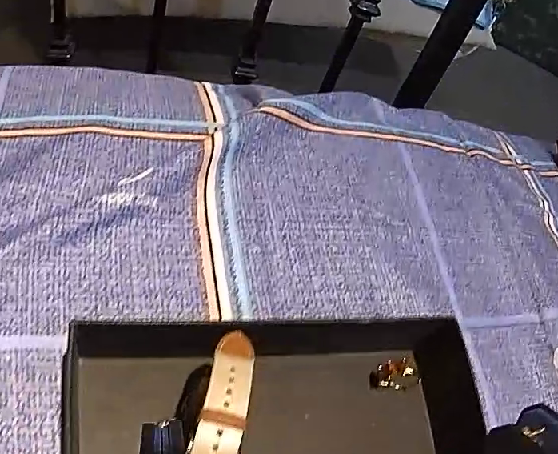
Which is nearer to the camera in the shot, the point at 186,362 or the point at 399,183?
the point at 186,362

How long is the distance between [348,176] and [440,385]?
15.5cm

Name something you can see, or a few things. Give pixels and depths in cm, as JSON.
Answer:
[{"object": "watch", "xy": [224, 401], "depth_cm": 16.9}]

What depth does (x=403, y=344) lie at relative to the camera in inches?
10.67

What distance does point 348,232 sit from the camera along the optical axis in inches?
12.45

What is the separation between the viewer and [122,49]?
43.70 inches

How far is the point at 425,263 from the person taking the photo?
0.326 metres

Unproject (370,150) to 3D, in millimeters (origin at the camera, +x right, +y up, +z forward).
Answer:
(71, 59, 369)

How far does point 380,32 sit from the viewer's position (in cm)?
106.9

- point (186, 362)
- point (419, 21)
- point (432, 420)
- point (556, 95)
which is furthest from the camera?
point (556, 95)

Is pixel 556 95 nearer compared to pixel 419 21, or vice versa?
pixel 419 21

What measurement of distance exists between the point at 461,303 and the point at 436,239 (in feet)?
0.163

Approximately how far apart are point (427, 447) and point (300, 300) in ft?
0.368

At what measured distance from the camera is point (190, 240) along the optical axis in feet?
0.898

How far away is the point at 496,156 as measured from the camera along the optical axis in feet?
1.418

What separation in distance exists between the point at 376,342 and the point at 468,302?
102 millimetres

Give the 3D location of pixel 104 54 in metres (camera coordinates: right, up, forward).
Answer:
(-0.404, 0.439, 1.105)

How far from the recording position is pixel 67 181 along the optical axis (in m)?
0.264
